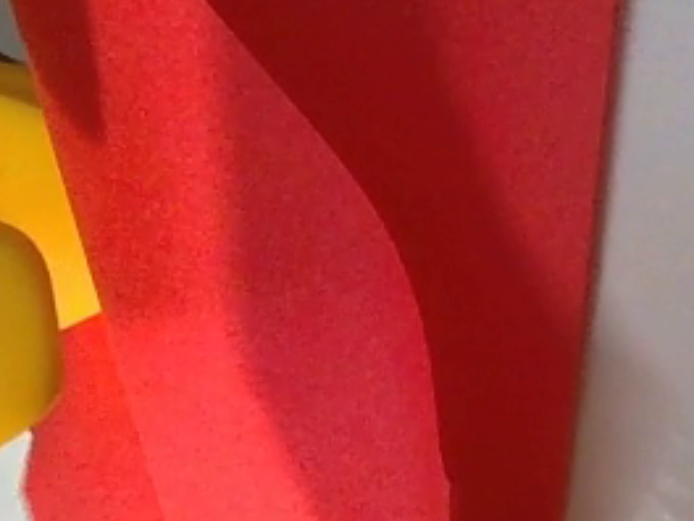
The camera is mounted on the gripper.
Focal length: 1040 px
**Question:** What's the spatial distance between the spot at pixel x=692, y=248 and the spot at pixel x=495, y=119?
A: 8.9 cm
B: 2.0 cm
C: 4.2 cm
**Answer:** B

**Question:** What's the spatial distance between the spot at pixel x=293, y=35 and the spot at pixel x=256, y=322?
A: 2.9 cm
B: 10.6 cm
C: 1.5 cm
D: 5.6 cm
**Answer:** A

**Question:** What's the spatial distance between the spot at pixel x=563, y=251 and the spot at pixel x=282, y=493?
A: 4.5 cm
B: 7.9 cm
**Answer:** A

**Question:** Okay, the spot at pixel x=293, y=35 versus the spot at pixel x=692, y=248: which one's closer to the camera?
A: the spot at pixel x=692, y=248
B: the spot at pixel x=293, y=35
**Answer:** A

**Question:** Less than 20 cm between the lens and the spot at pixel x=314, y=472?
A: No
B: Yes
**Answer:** B

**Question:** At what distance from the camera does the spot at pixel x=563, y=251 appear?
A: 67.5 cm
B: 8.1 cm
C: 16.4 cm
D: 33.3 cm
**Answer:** B

